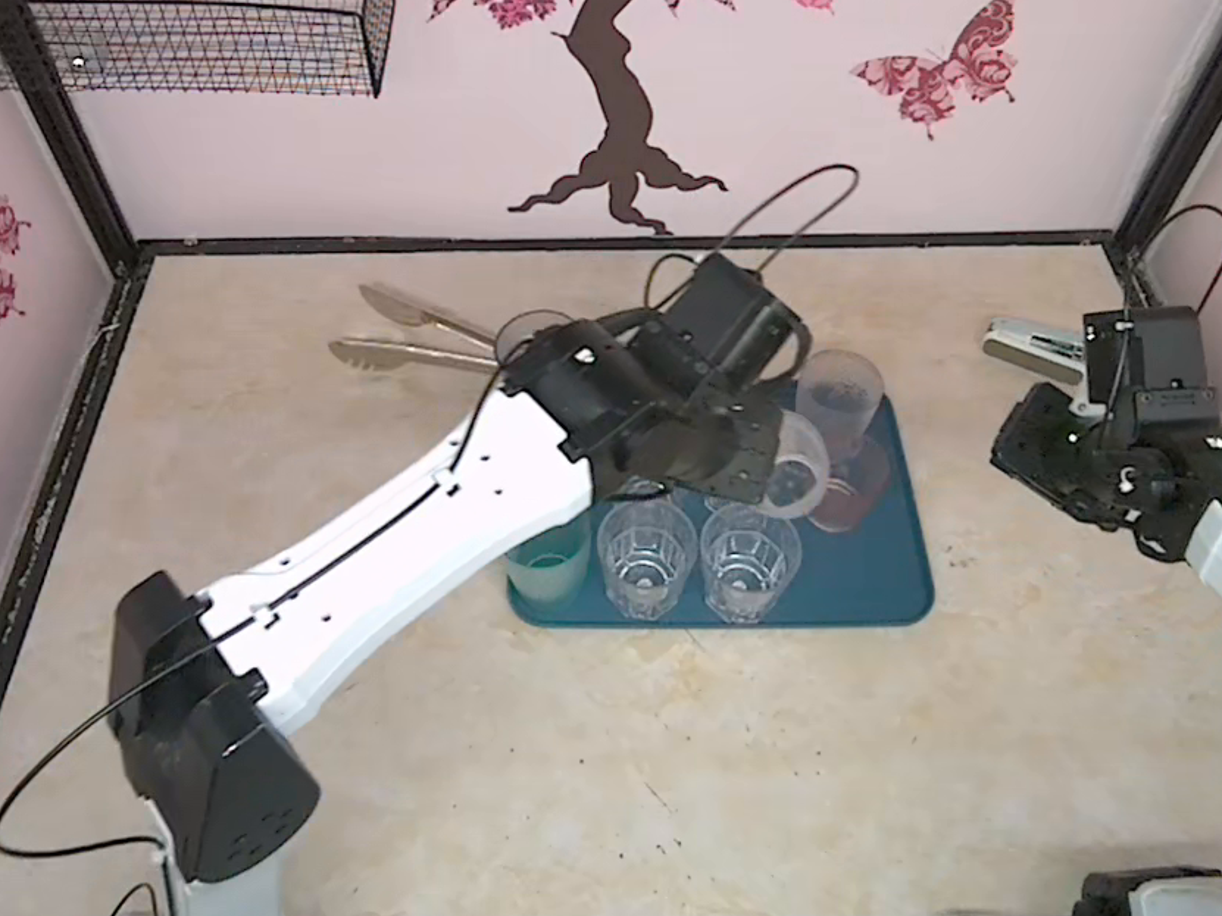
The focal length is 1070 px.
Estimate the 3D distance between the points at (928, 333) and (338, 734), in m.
0.72
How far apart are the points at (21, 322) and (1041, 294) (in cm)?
108.0
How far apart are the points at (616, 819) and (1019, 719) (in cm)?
34.9
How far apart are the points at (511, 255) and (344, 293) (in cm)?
19.4
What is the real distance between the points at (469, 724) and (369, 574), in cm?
48.9
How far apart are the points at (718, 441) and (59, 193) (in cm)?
85.5
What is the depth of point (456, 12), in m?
1.06
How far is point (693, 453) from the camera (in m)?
0.60
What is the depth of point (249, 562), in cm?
97.7
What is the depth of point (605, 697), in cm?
90.2
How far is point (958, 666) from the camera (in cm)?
91.6
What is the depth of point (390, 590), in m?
0.47
